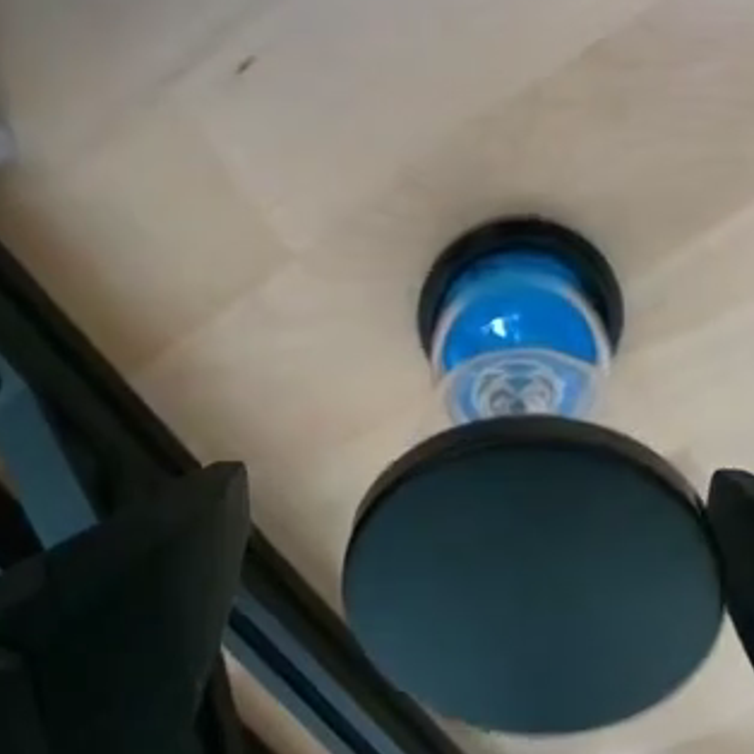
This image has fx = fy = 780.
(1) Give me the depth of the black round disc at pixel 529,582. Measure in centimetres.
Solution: 9.0 cm
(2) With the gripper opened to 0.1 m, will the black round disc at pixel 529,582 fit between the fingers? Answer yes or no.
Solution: yes
